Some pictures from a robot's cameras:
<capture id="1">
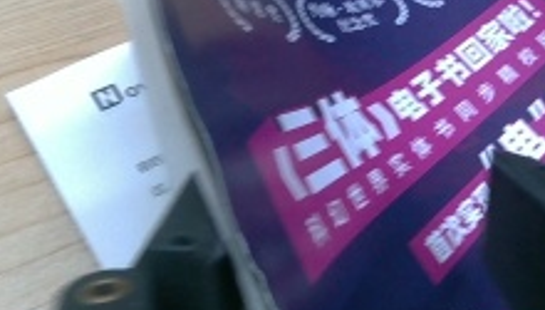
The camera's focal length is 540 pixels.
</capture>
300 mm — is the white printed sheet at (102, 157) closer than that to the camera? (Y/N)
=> Y
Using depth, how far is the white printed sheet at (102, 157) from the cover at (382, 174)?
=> 67 mm
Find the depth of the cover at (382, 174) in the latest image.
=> 124 mm
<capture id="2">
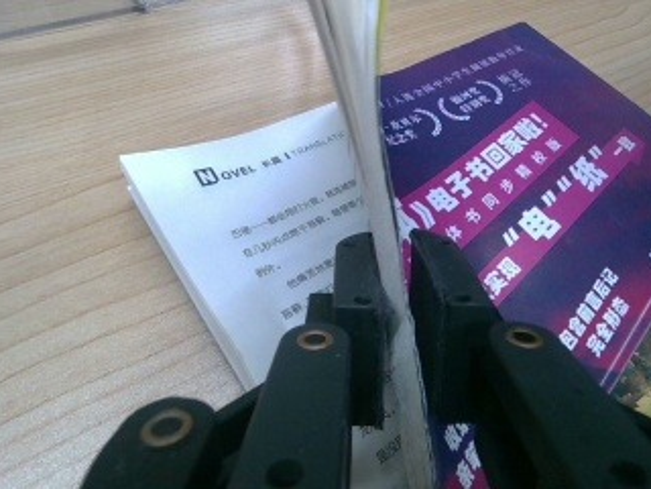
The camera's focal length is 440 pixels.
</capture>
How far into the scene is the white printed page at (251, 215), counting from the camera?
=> 133 mm
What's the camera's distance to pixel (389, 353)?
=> 86 mm
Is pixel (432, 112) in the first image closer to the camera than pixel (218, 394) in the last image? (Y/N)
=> N
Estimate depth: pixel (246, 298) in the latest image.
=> 121 mm
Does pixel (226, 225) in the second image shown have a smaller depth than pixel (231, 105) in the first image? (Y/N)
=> N
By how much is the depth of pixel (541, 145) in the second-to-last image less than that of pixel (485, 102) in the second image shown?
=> 32 mm
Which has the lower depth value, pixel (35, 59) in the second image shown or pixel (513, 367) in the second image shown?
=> Pixel (513, 367) in the second image shown
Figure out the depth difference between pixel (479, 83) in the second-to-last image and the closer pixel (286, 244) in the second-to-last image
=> 44 mm
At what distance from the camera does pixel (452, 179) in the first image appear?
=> 123 mm
